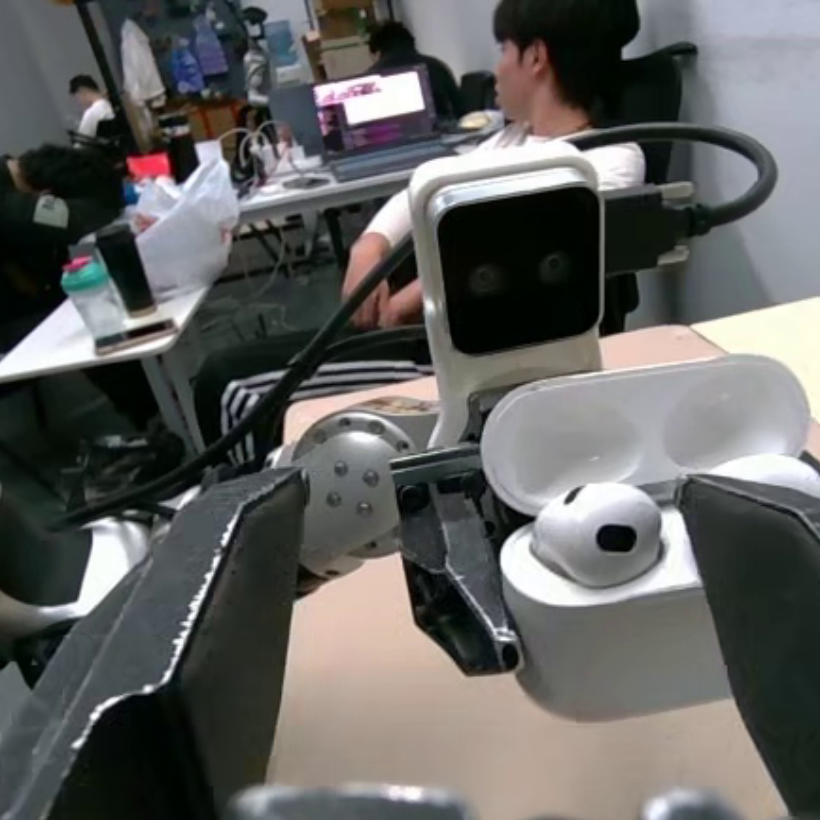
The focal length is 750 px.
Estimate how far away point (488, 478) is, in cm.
14.4
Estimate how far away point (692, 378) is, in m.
0.147
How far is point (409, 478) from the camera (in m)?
0.175
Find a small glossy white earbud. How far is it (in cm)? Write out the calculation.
Position in the image: (596, 533)
Edges: (535, 535), (660, 535)
Size in pixels = 660 − 535 = 125 px
True size ≈ 2.0 cm
Distance from the camera = focal length × true size / size in pixels = 750 × 2.0 / 125 = 12.0 cm
